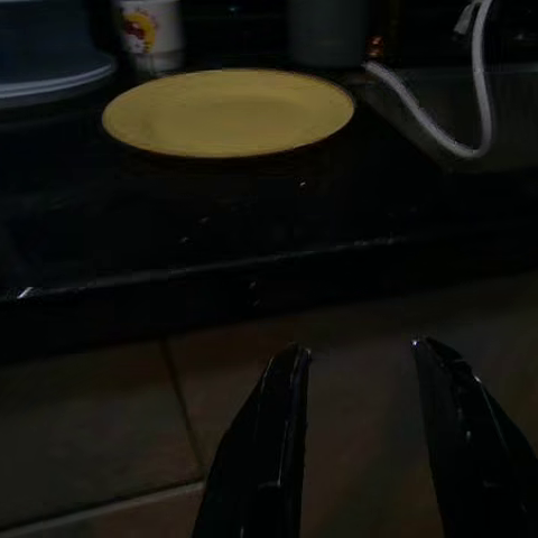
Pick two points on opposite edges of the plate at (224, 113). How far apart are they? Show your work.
Real size ≈ 21.1 cm
Endpoints: (103, 113), (352, 113)
Size in pixels = 352 − 103 = 249 px
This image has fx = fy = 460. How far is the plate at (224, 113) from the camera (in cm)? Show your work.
Depth = focal length × real size / size in pixels = 460 × 21.1 / 249 = 39.0 cm
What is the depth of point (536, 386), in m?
0.41
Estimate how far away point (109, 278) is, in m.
0.21
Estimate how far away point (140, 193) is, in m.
0.29
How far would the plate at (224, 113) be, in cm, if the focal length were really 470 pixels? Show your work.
Depth = focal length × real size / size in pixels = 470 × 21.1 / 249 = 39.8 cm
